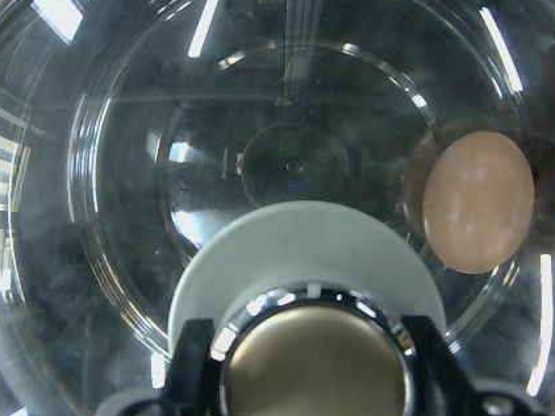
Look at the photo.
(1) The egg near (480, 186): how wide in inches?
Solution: 1.7 in
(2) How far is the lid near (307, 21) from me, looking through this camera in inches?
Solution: 9.8 in
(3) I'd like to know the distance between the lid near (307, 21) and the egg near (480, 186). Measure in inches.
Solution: 3.8 in
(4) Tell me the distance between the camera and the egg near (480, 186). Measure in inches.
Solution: 9.5 in
